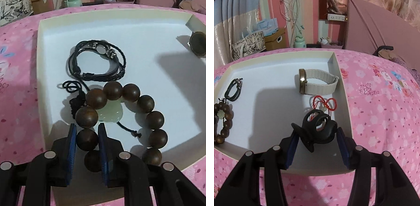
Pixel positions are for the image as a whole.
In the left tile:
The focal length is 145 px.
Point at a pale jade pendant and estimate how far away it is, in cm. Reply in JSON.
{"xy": [110, 113], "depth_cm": 14.2}
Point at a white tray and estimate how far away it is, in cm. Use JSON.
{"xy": [144, 21], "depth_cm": 23.7}
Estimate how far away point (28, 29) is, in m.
0.24
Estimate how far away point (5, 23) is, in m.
0.43
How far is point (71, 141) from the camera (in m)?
0.09
